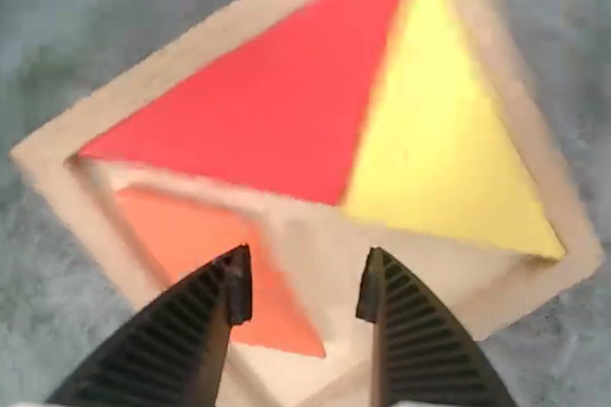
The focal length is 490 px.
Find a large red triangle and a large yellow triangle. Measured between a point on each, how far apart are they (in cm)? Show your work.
Large red triangle: pixel (268, 118), depth ≈ 13.0 cm
Large yellow triangle: pixel (440, 170), depth ≈ 13.5 cm
Difference in the image plane ≈ 4.9 cm
Depth difference = 13.5 − 13.0 = 0.5 cm
Straight-line distance = √(difference in the image plane² + depth difference²) = √(4.9² + 0.5²) = 4.9 cm
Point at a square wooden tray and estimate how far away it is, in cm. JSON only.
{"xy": [280, 396], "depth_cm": 15.9}
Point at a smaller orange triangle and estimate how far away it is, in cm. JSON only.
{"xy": [185, 232], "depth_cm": 14.0}
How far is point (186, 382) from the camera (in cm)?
8.4
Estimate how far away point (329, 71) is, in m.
0.127
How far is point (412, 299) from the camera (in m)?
0.105
